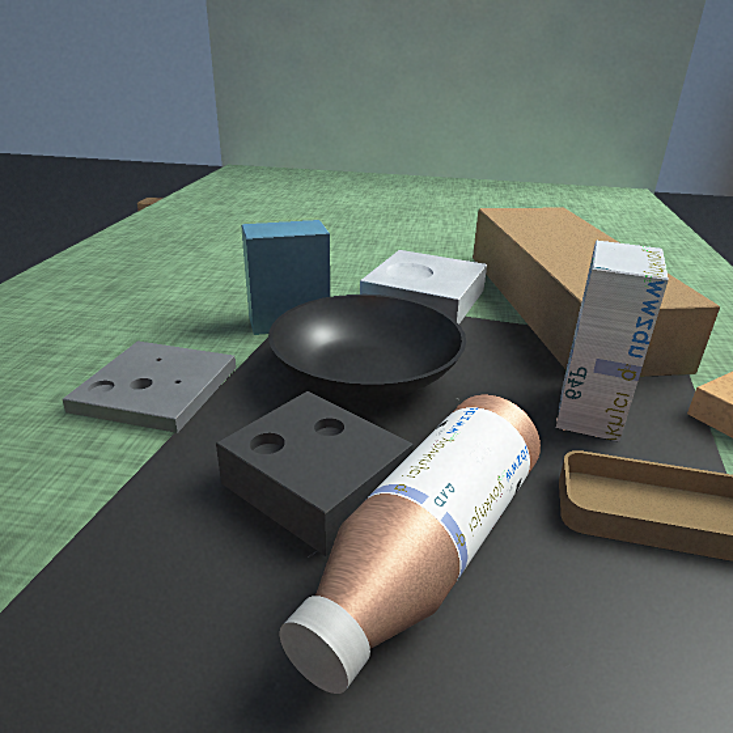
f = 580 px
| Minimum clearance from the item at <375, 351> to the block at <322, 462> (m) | 0.010m |
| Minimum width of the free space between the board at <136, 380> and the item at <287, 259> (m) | 0.050m |
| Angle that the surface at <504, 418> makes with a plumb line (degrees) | 71° |
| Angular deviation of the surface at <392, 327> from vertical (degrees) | 49° |
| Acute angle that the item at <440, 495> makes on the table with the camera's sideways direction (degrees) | 56° |
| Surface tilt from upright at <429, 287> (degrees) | 88° |
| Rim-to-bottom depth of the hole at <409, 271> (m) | 0.003m |
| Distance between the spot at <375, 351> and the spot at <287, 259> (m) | 0.096m |
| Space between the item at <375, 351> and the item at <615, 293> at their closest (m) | 0.065m |
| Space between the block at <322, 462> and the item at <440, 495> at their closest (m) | 0.006m |
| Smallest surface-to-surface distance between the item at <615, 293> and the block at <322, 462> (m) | 0.108m |
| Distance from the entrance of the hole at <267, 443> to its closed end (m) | 0.007m |
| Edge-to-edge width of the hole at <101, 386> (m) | 0.016m |
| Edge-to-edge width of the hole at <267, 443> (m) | 0.018m |
